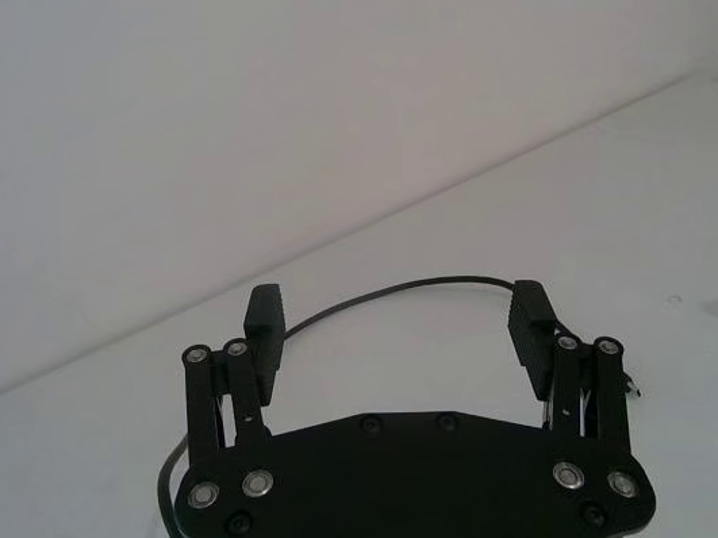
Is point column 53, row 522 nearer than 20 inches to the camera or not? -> Yes
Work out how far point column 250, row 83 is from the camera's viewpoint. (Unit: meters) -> 0.424 meters
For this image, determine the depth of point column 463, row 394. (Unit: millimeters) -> 310 millimeters
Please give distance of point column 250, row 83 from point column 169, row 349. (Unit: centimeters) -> 22.5 centimeters
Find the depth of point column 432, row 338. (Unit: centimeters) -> 35.8 centimeters
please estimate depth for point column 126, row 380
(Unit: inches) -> 16.3 inches
